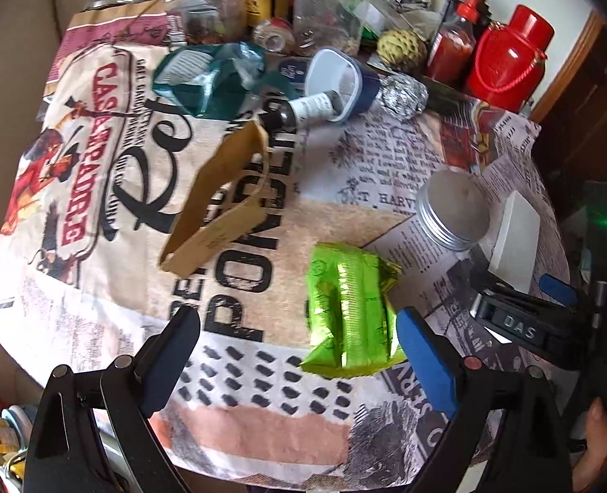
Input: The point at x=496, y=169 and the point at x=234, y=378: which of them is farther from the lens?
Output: In this photo, of the point at x=496, y=169 and the point at x=234, y=378, the more distant one is the point at x=496, y=169.
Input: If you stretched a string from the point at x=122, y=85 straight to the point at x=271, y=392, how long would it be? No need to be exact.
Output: The 3D distance between the point at x=122, y=85 and the point at x=271, y=392 comes to 36 centimetres.
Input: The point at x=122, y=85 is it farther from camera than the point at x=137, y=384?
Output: Yes.
